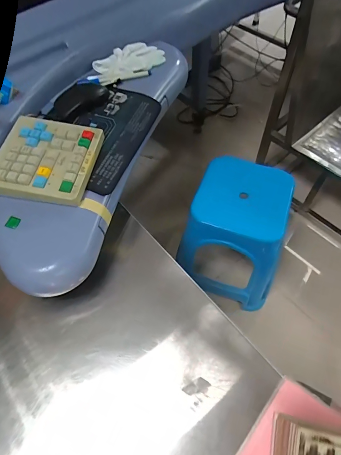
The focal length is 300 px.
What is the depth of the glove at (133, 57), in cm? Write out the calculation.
Endpoints: (92, 65), (164, 53)
Real span ≈ 16.4 cm
Apparent span = √((164 - 92)² + (65 - 53)²) = 73 px
Distance = focal length · real span / apparent span = 300 · 16.4 / 73 = 67.4 cm
